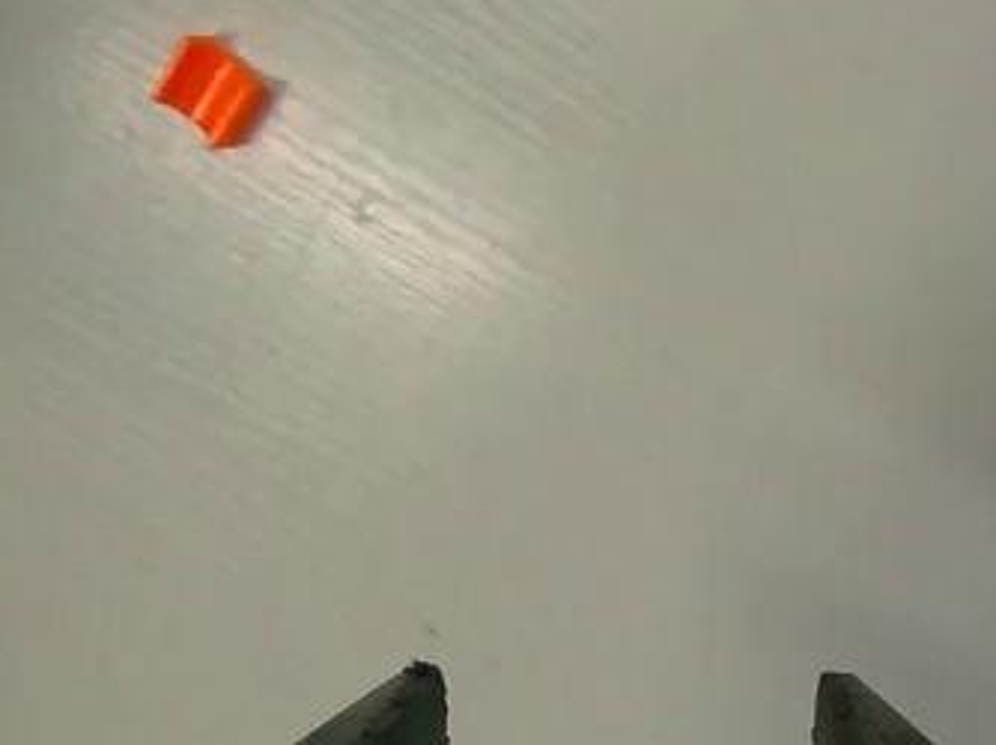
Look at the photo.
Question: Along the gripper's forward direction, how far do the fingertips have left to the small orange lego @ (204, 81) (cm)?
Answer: approx. 15.7 centimetres

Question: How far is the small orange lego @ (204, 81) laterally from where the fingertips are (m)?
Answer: 0.096 metres to the left

